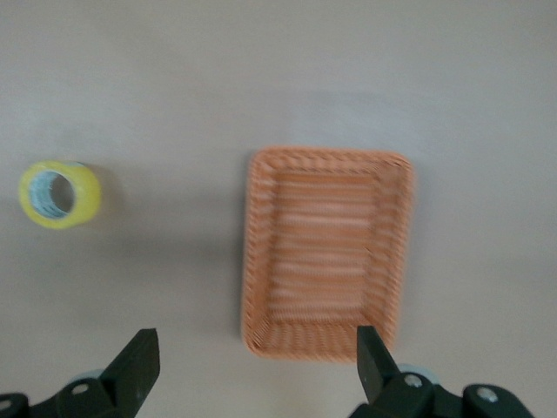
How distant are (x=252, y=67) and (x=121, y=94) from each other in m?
0.22

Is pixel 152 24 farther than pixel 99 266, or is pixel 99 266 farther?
pixel 99 266

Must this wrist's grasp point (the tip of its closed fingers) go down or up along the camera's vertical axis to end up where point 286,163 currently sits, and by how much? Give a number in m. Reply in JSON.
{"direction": "up", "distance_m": 0.134}

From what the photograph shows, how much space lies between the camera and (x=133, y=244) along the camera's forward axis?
23.22 inches

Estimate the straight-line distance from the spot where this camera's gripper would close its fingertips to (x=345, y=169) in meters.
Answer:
0.42

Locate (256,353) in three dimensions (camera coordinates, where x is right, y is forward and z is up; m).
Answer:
(-0.040, 0.549, -0.234)

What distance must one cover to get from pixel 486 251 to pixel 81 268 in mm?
712

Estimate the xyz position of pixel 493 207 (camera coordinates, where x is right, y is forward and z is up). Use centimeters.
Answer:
(35.8, 56.0, 0.5)

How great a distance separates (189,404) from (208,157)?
0.46 meters

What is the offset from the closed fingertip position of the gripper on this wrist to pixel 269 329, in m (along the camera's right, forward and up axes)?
(-0.009, 0.430, -0.151)

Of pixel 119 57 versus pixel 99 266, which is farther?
pixel 99 266

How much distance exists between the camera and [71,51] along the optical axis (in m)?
0.55

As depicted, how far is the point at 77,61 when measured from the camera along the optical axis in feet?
1.79

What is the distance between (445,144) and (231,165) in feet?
1.16

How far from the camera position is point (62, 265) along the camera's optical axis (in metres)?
0.60

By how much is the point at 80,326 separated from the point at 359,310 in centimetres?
50.8

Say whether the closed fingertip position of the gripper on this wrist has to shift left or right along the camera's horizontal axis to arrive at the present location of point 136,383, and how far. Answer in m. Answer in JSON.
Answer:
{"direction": "left", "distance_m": 0.043}

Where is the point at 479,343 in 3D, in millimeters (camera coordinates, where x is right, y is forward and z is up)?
(356, 596, -238)

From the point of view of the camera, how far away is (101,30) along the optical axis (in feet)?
1.77

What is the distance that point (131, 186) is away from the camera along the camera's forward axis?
576 mm

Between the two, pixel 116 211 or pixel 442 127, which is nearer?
pixel 442 127

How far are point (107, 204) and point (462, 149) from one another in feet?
1.99

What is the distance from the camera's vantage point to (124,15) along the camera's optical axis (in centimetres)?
53.4

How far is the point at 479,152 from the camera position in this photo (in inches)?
21.57

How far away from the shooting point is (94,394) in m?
0.10
